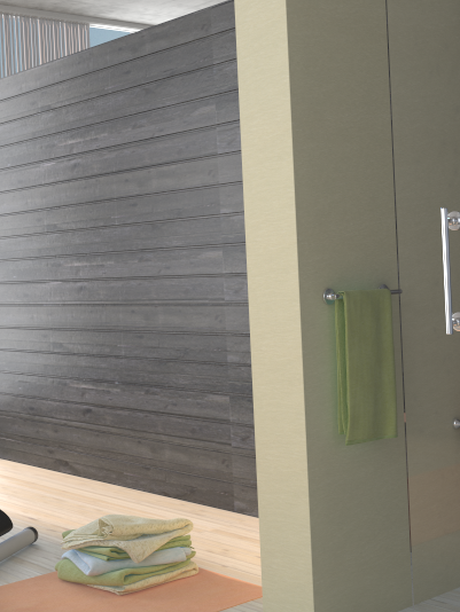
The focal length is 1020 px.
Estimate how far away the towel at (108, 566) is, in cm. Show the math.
Endpoints: (63, 558), (189, 555)
Physical size: about 43.8 cm
Size in the image = sqrt((189 - 63)^2 + (558 - 555)^2) = 126 px
Depth = focal length * physical size / size in the image = 1020 * 43.8 / 126 = 354.6 cm
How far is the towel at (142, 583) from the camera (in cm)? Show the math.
Endpoints: (105, 591), (198, 567)
Physical size: about 33.0 cm
Size in the image = sqrt((198 - 105)^2 + (591 - 567)^2) = 96 px
Depth = focal length * physical size / size in the image = 1020 * 33.0 / 96 = 350.6 cm
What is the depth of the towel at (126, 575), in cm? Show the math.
Endpoints: (56, 565), (188, 567)
Physical size: about 45.2 cm
Size in the image = sqrt((188 - 56)^2 + (567 - 565)^2) = 132 px
Depth = focal length * physical size / size in the image = 1020 * 45.2 / 132 = 349.3 cm
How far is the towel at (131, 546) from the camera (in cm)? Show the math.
Endpoints: (65, 548), (188, 537)
Physical size: about 43.2 cm
Size in the image = sqrt((188 - 65)^2 + (548 - 537)^2) = 123 px
Depth = focal length * physical size / size in the image = 1020 * 43.2 / 123 = 358.2 cm
